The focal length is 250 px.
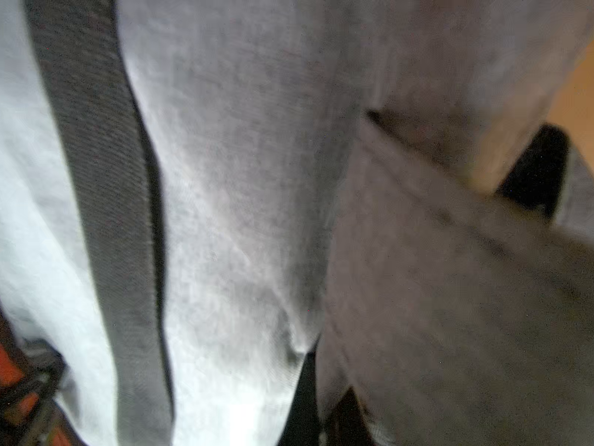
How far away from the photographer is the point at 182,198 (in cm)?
8.1

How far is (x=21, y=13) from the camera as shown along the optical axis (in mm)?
66

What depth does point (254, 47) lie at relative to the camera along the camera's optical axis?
58 mm

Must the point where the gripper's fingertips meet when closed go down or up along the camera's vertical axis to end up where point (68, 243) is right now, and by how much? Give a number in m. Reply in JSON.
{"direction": "up", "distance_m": 0.043}

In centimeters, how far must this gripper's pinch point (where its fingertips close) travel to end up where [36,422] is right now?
28.7

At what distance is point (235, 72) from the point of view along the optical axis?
0.061m

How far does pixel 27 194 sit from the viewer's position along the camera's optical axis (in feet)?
0.325

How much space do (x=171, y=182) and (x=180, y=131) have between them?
17 mm

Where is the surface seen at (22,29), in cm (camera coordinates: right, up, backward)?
(-6.9, 4.6, -6.8)

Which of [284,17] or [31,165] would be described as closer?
[284,17]

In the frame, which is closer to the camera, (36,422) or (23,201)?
(23,201)

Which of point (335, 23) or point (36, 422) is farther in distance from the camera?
point (36, 422)

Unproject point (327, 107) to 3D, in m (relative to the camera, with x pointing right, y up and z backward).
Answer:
(0.008, 0.027, -0.062)

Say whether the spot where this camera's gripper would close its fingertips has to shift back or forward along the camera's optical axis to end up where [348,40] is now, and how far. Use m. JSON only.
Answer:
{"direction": "back", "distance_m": 0.039}

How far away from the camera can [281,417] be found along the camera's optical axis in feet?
0.409

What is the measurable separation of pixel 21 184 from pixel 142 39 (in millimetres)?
77

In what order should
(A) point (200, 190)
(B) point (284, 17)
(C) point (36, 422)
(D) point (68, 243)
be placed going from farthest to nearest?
1. (C) point (36, 422)
2. (D) point (68, 243)
3. (A) point (200, 190)
4. (B) point (284, 17)

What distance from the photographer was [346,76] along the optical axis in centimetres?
6.0

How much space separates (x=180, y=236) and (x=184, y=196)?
0.015m

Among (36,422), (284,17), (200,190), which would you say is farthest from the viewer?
(36,422)

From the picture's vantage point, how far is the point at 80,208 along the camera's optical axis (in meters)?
0.086

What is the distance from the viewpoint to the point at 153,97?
0.068 m

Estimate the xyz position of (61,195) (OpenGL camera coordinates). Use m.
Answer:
(-0.082, 0.009, -0.093)

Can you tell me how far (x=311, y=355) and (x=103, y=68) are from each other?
4.02 inches

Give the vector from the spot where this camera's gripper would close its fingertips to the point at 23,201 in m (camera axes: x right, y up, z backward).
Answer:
(-0.111, 0.058, -0.007)

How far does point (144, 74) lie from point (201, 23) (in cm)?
2.0

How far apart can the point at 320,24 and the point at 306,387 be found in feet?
0.297
